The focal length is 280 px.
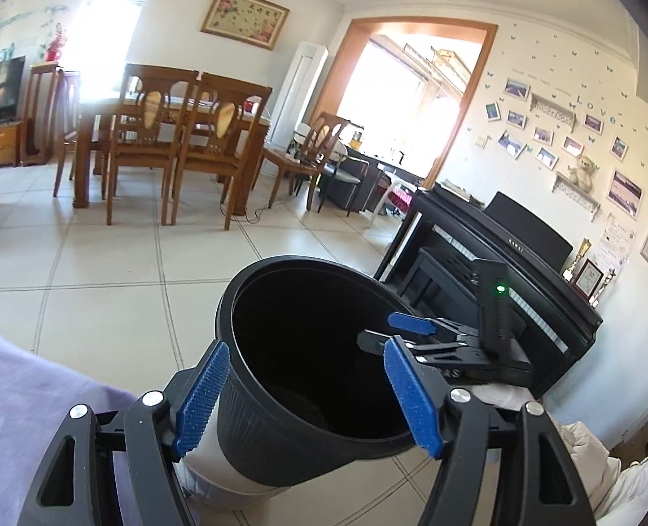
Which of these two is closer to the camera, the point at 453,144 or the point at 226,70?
the point at 453,144

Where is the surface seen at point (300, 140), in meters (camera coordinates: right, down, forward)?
(-0.249, -1.407, 2.964)

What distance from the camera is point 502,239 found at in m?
1.150

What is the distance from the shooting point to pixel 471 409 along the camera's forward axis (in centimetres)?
6.9

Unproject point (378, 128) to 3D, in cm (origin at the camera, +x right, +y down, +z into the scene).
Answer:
(86.4, -207.5, 389.2)

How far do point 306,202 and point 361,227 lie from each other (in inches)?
25.31

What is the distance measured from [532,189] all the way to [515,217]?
45.4 cm

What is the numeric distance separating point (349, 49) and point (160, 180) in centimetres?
278.2

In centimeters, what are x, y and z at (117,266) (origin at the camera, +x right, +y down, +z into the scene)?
(-101.7, 0.5, 109.6)

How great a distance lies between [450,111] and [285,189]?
2991mm

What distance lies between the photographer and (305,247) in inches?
80.13

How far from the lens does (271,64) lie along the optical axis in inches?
106.61

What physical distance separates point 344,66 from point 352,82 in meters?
0.362

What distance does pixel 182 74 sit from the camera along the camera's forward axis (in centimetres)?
103.0

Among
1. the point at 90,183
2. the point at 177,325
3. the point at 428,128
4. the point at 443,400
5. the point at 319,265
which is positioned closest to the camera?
the point at 443,400

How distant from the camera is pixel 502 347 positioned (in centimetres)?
19.0

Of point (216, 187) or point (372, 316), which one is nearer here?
point (372, 316)

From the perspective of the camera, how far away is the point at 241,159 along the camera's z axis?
5.314 ft

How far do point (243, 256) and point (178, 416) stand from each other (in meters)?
1.610

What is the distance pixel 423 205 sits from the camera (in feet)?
5.156

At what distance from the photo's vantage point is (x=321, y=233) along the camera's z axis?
7.758 ft

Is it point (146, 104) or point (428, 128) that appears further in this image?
point (428, 128)

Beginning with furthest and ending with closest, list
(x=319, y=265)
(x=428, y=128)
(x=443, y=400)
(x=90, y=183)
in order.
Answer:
1. (x=428, y=128)
2. (x=90, y=183)
3. (x=319, y=265)
4. (x=443, y=400)
